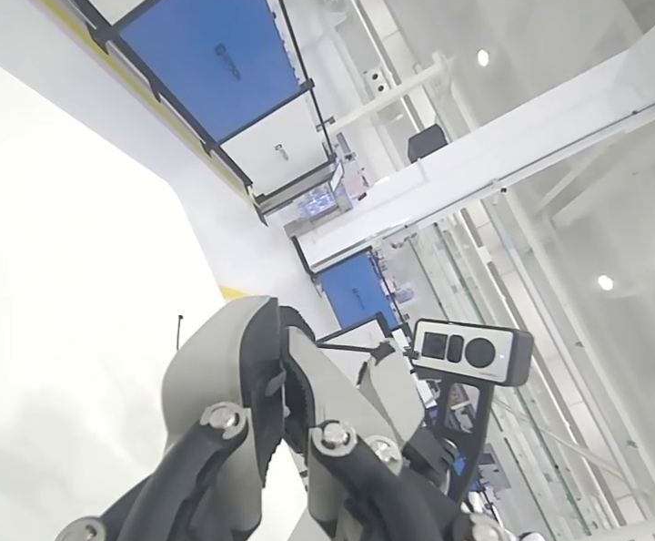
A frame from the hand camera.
The spot at pixel (610, 368) sits 4.4 meters from the camera.
The distance from the spot at pixel (343, 104) to the spot at pixel (495, 3) is 1.5 meters.
The direct distance between the spot at pixel (223, 114) and the spot at pixel (408, 489) works out to 2.3 meters.
